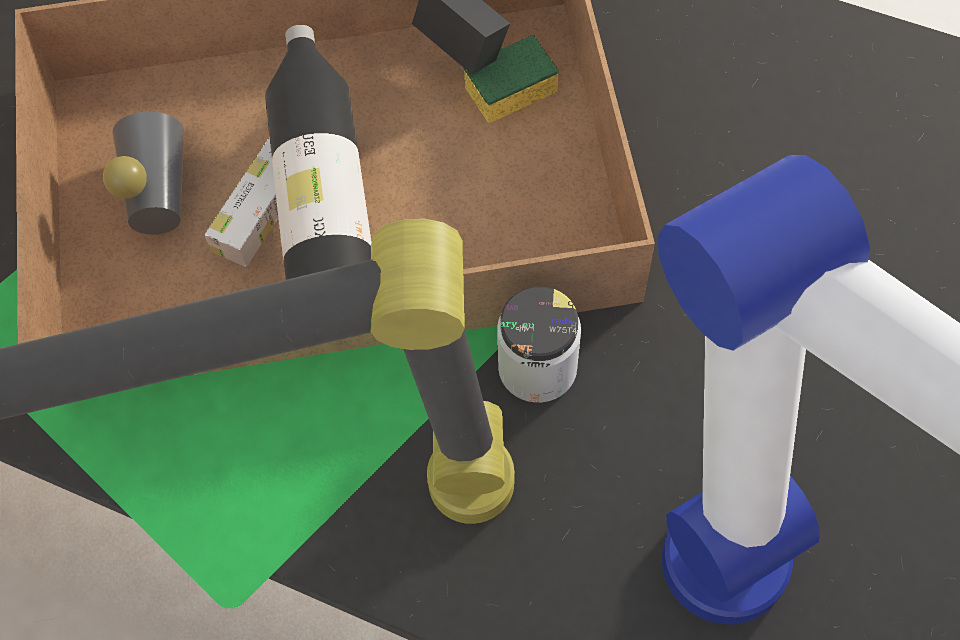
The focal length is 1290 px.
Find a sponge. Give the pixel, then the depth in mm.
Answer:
[513, 79], 1407 mm

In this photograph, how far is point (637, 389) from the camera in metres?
1.287

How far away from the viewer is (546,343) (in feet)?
3.906

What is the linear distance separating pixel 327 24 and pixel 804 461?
0.711 metres

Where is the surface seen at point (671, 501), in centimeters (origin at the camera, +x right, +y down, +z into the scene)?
(18.3, 17.3, 123.4)

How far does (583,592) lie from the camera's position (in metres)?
1.197

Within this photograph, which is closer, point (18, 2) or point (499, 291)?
point (499, 291)

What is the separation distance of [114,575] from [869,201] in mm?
1280

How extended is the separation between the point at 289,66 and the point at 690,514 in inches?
24.17

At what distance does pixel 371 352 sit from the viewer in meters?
1.312

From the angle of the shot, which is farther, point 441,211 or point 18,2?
point 18,2

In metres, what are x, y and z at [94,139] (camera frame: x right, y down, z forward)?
(-0.428, -0.200, 1.434)

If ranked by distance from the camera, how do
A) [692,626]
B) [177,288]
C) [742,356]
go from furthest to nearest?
[177,288] > [692,626] > [742,356]

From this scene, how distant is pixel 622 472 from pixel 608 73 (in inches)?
15.86

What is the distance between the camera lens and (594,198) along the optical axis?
138.3cm

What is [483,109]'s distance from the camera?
55.96 inches

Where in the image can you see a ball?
(124, 177)

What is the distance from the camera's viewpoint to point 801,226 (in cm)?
77.0

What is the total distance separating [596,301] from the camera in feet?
4.302
